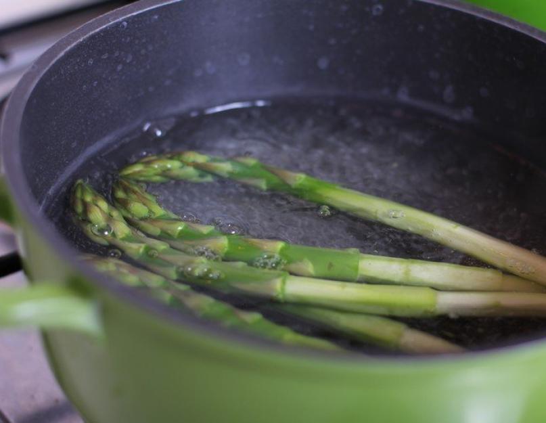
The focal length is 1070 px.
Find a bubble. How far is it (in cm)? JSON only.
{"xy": [201, 273], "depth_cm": 43.3}
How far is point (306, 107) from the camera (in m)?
0.56
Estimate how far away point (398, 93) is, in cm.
55.9
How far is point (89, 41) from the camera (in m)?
0.47
